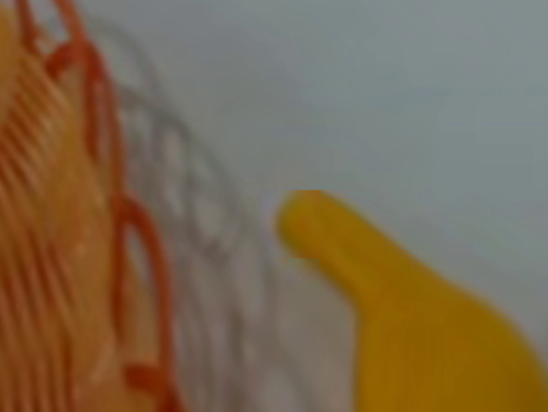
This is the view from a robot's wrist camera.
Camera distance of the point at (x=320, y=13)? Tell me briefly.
Close to 11.7 inches.
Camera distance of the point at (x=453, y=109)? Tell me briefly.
Close to 11.1 inches.
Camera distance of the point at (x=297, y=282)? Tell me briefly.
Close to 10.5 inches.
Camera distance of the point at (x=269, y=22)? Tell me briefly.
Close to 11.7 inches.
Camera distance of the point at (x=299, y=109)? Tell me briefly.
Close to 11.3 inches.
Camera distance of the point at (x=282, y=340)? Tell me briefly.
Close to 10.3 inches.
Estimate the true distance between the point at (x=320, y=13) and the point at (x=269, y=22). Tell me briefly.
Somewhere around 0.5 inches.
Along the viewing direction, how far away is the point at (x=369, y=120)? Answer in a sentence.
That's 11.1 inches.
